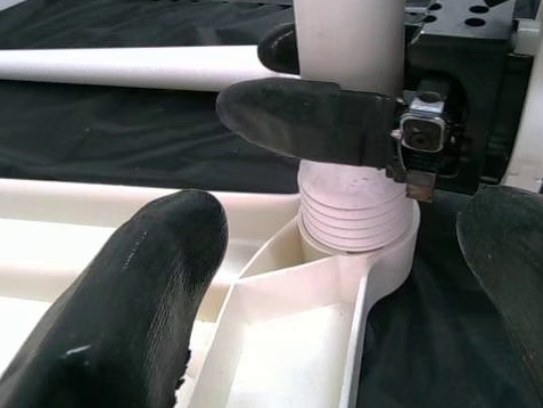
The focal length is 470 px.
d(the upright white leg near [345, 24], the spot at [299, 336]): 5 inches
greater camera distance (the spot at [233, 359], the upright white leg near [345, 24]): the spot at [233, 359]
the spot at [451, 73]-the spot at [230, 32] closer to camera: the spot at [451, 73]
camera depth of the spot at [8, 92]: 16 inches
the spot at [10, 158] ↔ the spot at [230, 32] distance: 9 inches
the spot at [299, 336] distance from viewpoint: 8 inches
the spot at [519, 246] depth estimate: 3 inches
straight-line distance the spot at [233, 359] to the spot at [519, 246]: 6 inches
